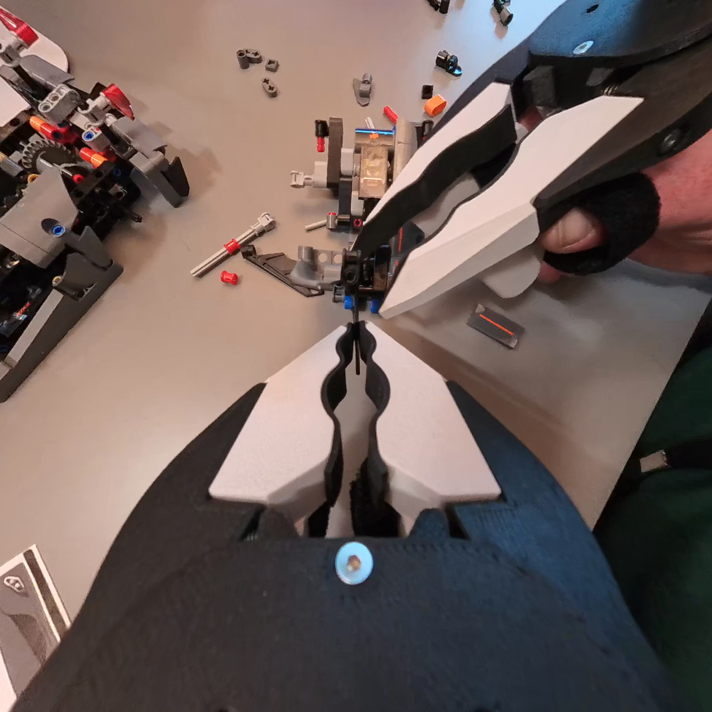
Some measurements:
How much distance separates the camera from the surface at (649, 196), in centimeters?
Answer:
It's about 9.8 cm away.
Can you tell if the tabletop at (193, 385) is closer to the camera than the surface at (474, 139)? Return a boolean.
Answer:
False
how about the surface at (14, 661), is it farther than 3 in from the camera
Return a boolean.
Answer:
True
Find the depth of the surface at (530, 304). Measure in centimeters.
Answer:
It's roughly 19.4 cm from the lens.
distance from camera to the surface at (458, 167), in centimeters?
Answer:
It's 13.9 cm away.
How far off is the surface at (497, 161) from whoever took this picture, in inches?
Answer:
Roughly 5.6 in.
